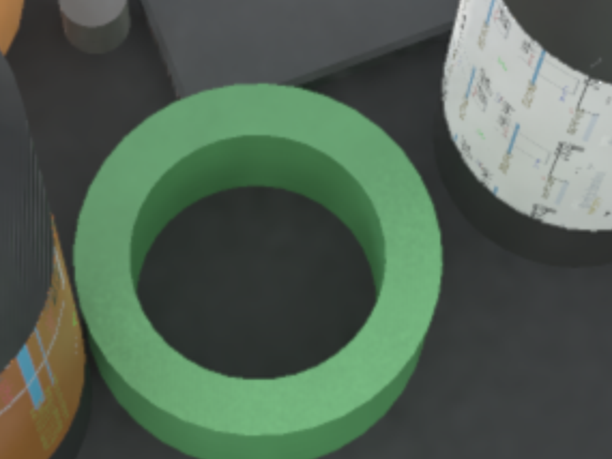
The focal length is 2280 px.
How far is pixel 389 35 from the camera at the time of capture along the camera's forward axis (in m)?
0.735

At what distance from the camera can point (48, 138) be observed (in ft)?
2.407

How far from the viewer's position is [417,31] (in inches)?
28.96

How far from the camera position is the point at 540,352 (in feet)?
2.353

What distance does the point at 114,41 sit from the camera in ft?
2.422

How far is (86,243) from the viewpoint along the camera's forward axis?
67.3 centimetres
